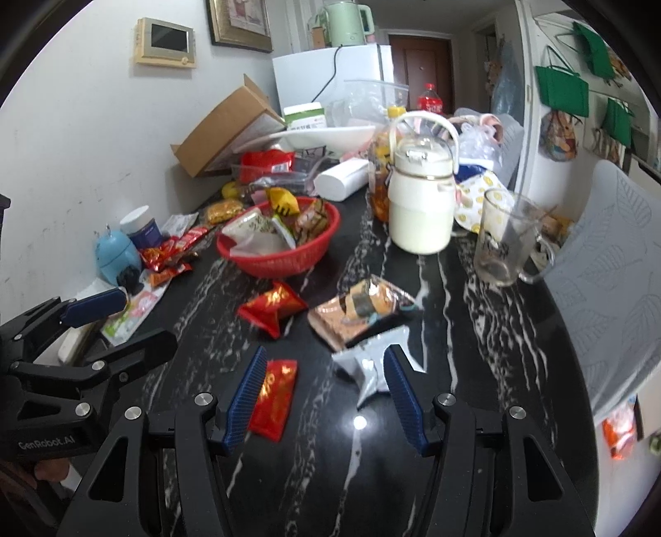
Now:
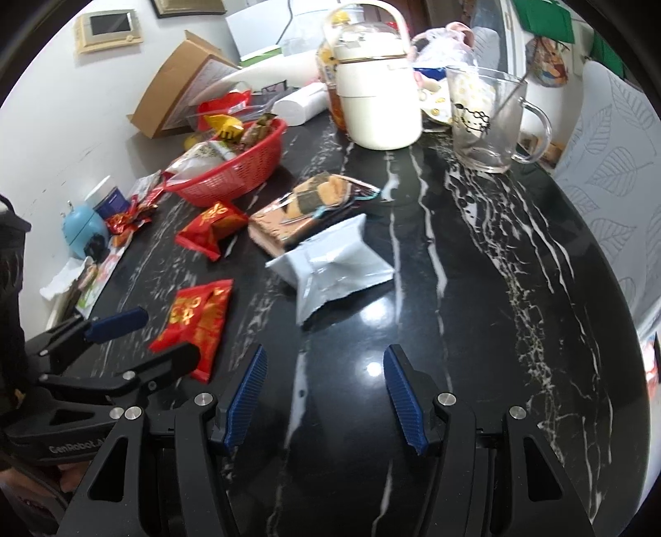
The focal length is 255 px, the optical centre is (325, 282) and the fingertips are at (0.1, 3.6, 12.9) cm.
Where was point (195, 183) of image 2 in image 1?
[258, 261]
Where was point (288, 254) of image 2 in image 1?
[352, 353]
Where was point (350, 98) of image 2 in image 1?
[401, 207]
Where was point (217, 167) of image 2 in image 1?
[281, 251]
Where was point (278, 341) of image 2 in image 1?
[338, 415]
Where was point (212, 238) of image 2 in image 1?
[275, 320]
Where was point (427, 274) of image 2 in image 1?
[445, 374]
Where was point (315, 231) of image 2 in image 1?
[368, 335]
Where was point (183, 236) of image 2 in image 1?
[246, 310]
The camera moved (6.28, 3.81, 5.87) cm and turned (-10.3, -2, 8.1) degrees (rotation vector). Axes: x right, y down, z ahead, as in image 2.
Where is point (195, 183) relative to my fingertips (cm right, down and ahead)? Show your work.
Match in image 1: (258, 261)
Lens distortion: too large to triangulate
Estimated depth ≈ 22.5 cm
Right of the camera ≈ -13.5 cm
Down from the camera ≈ -10.3 cm
From the fingertips = (right, down, depth) - fingertips = (-13.5, -10.3, 22.5) - (0.1, 3.6, 12.9) = (-13.6, -13.9, 9.6) cm
Would the fingertips close on that exact spot? no
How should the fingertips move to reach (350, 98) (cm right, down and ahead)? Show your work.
Match in image 1: (401, 207)
Lens distortion: large, but it mostly cancels out here
With the camera's turn undone = (401, 207) rotated by (10.3, 2, -8.1) degrees = (401, 141)
Parallax in x = 401 - 350 = 51 px
Pixels from centre = 401 - 325 = 76 px
Depth = (focal length · move right - pixels from centre · move ahead) / parallax = (255 · 6.28 - 76 · 5.87) / 51 = (1601.4 - 446.12) / 51 = 1155.28 / 51 = 22.7 cm
Right of the camera ≈ 2.7 cm
Down from the camera ≈ -20.4 cm
From the fingertips = (right, down, depth) - fingertips = (2.7, -20.4, 22.7) - (0.1, 3.6, 12.9) = (2.6, -24.0, 9.8) cm
Would the fingertips close on that exact spot? no
